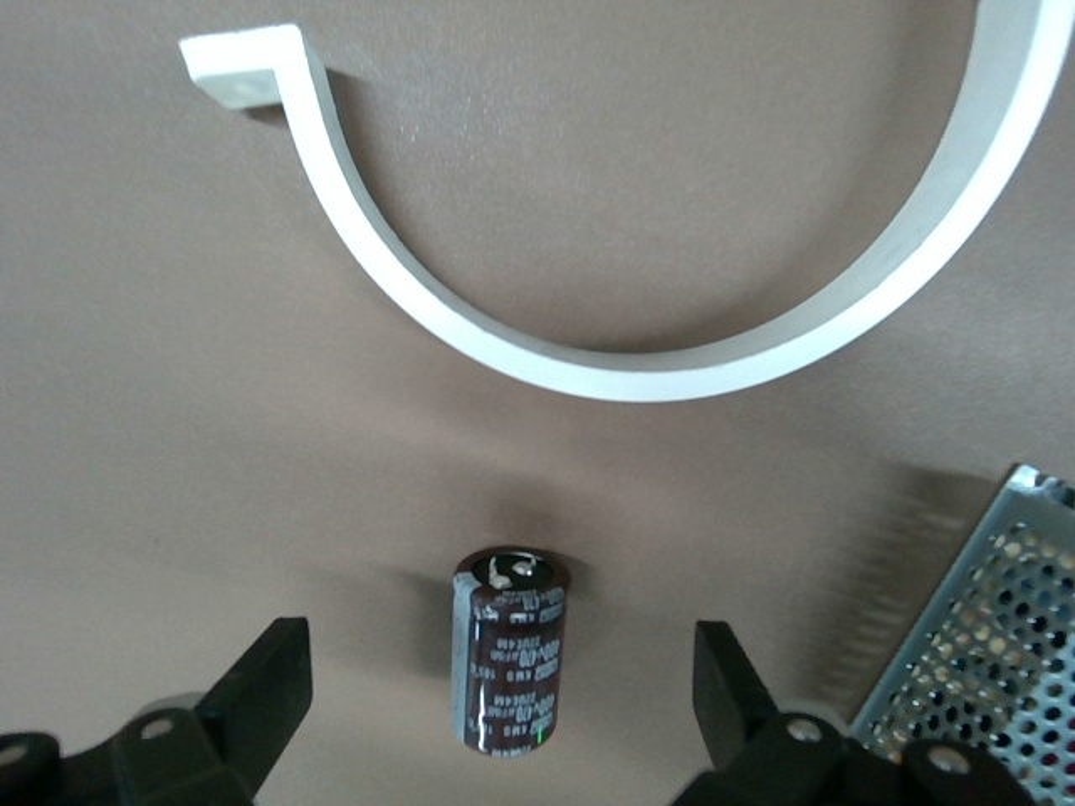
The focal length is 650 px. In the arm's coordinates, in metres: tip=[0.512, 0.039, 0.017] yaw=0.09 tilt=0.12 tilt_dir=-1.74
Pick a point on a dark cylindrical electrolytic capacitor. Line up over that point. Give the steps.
Dark cylindrical electrolytic capacitor: at (509, 588)
Going straight down, the gripper lands at: (502, 656)
Gap right in the image ≈ 0.002 m
Gap up in the image ≈ 0.017 m
Image right, in the arm's axes = (cos(yaw), sin(yaw)) = (cos(0.09), sin(0.09)) = (0.996, 0.090)
Image up, in the arm's axes = (-sin(yaw), cos(yaw)) = (-0.090, 0.996)
Move = gap right · image right + gap up · image up = 0.002 · (0.996, 0.090) + 0.017 · (-0.090, 0.996) = (0.000, 0.017) m
Target = tip + move = (0.512, 0.039) + (0.000, 0.017) = (0.512, 0.056) m
Length of the move = √(0.000² + 0.017²) = 0.017 m
Lined up before moving (within 0.02 m)? 0.017 < 0.02, so yes
